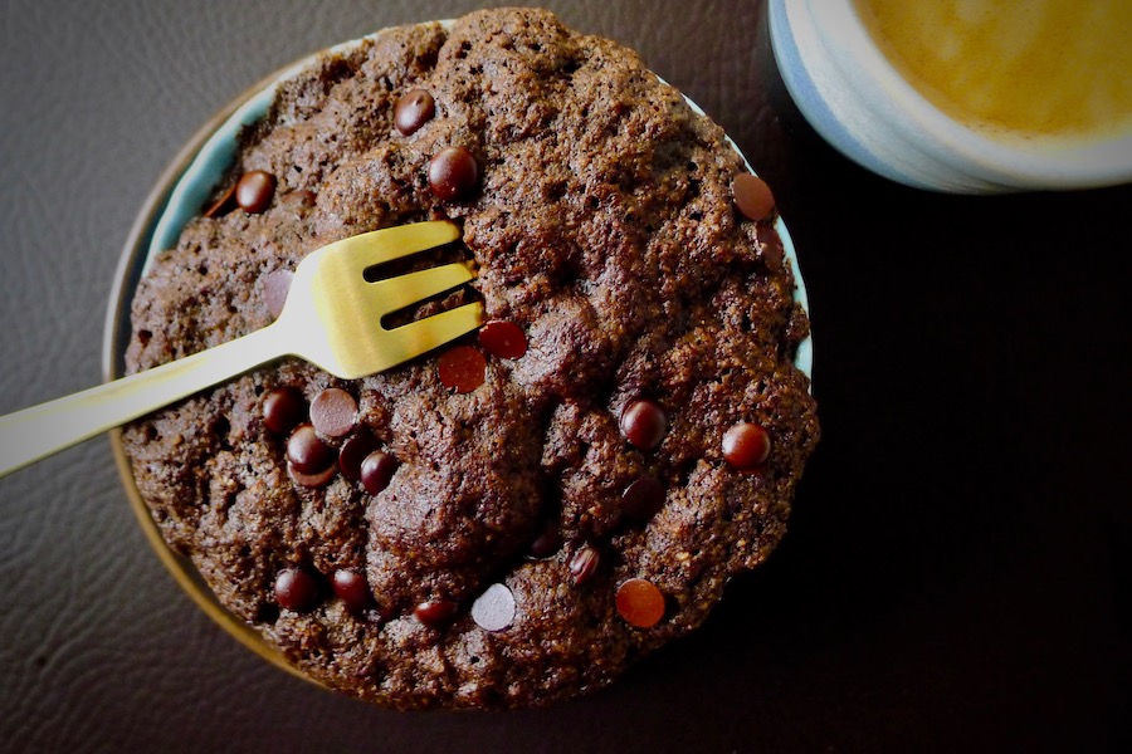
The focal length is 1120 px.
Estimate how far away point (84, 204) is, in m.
0.206
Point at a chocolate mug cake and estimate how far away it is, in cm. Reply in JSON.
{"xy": [506, 421], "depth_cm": 15.7}
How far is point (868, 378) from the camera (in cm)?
20.3
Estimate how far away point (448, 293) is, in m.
0.160
